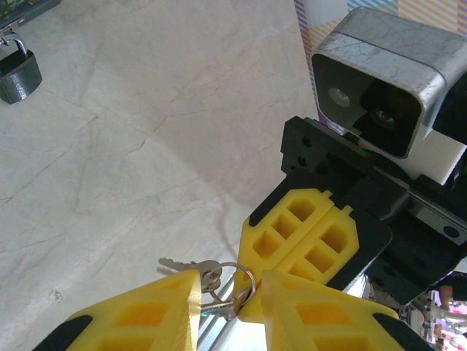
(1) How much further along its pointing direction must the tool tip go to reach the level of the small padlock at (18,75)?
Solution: 137 millimetres.
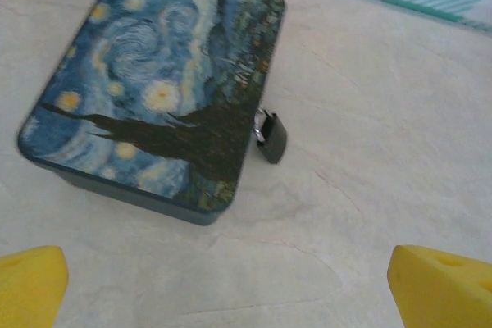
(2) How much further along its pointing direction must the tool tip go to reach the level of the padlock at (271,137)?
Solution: 154 millimetres.
